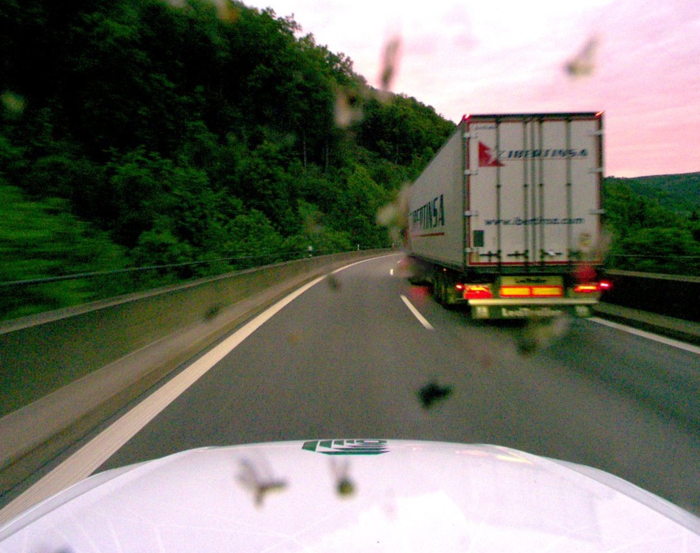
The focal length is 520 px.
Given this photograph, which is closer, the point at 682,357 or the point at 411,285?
the point at 682,357

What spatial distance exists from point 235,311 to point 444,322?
4.39 m

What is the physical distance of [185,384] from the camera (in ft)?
18.9

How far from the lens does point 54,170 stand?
71.0 meters

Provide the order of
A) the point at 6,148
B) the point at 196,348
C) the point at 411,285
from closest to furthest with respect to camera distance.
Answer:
the point at 196,348, the point at 411,285, the point at 6,148

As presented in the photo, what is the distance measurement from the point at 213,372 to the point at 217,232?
215 ft

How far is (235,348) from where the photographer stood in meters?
7.86

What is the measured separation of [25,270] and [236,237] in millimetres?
61487

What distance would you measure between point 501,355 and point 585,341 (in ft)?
6.92

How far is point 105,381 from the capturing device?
5.37m

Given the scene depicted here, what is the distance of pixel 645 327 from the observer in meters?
9.55

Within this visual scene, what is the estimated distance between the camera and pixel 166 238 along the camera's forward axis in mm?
64610

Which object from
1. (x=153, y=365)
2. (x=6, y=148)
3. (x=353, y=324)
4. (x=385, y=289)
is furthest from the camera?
(x=6, y=148)

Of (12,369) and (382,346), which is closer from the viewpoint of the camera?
(12,369)

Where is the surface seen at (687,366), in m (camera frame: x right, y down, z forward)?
(4.15, 1.08, 6.60)

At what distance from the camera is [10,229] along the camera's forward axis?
51.3 ft

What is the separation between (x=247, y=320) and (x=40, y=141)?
71.5 meters

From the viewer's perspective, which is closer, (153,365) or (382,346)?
(153,365)

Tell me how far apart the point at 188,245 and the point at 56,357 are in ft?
215

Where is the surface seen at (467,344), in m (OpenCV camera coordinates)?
(1.96, 1.10, 8.83)

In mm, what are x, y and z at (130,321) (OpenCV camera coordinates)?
(-2940, 583, 6920)

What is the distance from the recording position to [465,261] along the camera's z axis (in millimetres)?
9597

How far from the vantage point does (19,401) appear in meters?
4.52
